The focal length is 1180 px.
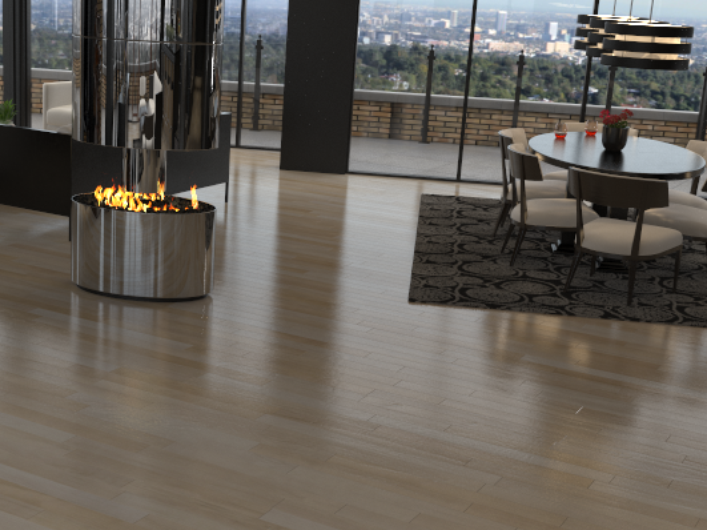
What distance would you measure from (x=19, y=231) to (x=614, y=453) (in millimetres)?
4908

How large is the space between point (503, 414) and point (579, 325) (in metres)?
1.69

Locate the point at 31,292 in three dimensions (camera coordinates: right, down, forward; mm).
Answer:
(-1897, 160, 6789)

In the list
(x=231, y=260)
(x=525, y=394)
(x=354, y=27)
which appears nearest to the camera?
(x=525, y=394)

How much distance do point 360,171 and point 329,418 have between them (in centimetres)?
675

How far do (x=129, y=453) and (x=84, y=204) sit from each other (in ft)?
8.45

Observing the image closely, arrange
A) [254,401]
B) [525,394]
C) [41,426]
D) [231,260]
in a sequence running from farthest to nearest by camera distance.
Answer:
[231,260] → [525,394] → [254,401] → [41,426]

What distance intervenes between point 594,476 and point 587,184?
2942 mm

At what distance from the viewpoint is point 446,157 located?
11.6 m

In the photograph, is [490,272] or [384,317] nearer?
[384,317]

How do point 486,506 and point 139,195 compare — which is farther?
point 139,195

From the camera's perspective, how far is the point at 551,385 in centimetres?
584

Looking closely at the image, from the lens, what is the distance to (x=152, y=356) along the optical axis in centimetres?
582

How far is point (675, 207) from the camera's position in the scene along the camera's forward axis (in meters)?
8.39

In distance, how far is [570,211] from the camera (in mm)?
8074

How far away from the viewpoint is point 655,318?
23.4 ft

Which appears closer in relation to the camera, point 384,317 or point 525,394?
point 525,394

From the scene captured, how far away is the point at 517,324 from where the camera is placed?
6.86 m

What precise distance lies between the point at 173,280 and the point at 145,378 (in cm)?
132

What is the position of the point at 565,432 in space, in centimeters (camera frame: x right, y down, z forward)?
(92, 74, 524)

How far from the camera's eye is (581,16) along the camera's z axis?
9.30 metres

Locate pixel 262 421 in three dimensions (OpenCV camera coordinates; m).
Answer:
(-0.39, 0.68, 5.08)

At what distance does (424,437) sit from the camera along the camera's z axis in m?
5.05
